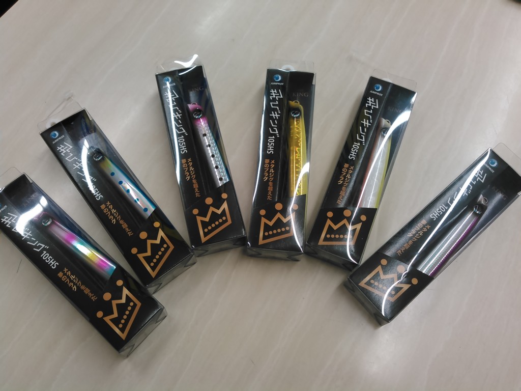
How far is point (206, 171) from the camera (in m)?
0.378
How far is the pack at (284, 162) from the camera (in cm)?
39.0
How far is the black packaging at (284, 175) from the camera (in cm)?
39.0
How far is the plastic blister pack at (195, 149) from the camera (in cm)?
39.1
